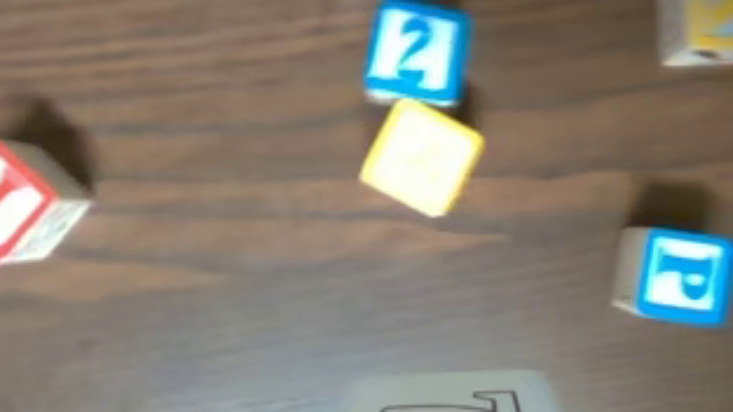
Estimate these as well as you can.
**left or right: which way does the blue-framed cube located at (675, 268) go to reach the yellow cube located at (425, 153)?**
Left.

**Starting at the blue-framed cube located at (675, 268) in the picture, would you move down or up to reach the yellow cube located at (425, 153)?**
Up.

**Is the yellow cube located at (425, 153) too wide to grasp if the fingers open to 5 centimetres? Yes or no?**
No.

